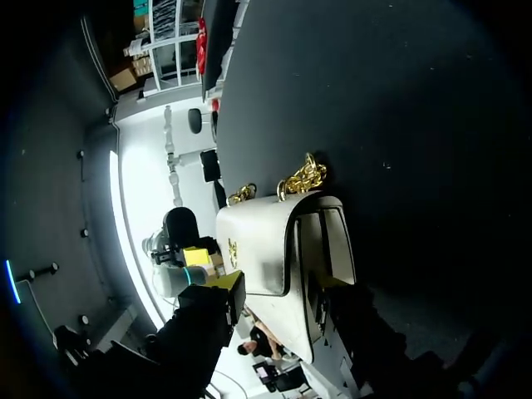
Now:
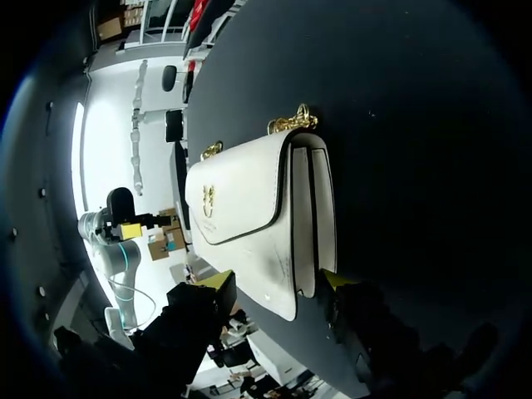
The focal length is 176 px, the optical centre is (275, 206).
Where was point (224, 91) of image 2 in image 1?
[242, 138]
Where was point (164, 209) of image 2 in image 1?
hidden
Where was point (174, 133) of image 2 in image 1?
[212, 173]
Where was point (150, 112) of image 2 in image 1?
[184, 155]
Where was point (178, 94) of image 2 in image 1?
[208, 134]
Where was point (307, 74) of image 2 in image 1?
[309, 115]
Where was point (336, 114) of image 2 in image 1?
[346, 160]
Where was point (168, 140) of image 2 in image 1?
[207, 180]
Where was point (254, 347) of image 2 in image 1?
[307, 372]
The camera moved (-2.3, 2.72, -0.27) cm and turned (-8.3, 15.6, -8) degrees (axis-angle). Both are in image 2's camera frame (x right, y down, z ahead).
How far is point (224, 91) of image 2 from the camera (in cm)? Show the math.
In image 1: (242, 138)
Lens distortion: too large to triangulate
Depth: about 25.7 cm
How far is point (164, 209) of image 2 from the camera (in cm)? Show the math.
In image 1: hidden, so can't triangulate
Depth: about 233.0 cm
